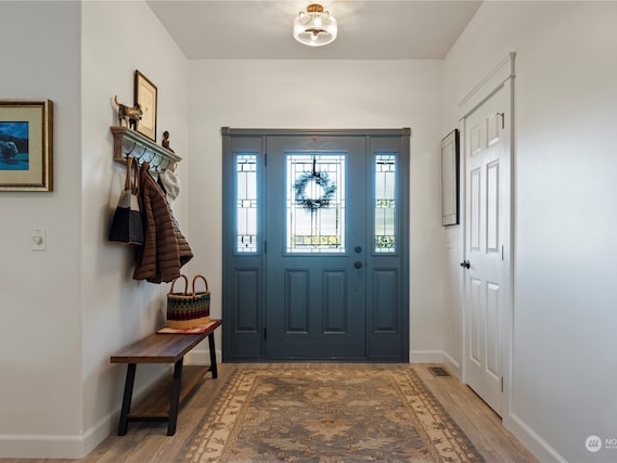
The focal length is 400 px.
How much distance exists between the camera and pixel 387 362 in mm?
3831

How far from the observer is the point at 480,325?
9.51 ft

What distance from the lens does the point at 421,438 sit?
232cm

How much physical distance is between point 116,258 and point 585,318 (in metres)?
2.53

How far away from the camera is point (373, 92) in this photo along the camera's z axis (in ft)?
12.7

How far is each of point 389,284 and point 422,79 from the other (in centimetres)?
200

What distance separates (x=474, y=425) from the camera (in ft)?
8.15

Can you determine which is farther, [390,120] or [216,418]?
[390,120]

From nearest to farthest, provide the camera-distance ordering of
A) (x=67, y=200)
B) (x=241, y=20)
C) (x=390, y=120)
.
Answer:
(x=67, y=200), (x=241, y=20), (x=390, y=120)

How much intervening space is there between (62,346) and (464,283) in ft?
9.14

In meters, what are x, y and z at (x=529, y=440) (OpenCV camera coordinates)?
(1.20, 1.13, 2.16)

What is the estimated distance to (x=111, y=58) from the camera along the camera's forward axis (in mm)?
2495

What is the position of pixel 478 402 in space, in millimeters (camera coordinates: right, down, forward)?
(1207, 1214, 2835)

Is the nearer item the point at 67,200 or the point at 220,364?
the point at 67,200

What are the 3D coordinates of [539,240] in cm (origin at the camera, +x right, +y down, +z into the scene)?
(121, 5, 209)

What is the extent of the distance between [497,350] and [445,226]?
1.41 m

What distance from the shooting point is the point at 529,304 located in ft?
7.18

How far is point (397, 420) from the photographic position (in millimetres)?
2559

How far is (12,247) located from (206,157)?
200 centimetres

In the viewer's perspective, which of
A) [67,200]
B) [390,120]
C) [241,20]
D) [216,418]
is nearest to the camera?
[67,200]

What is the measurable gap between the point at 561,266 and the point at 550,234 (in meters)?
0.17

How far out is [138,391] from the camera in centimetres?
280

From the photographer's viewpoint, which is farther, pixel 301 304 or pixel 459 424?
pixel 301 304
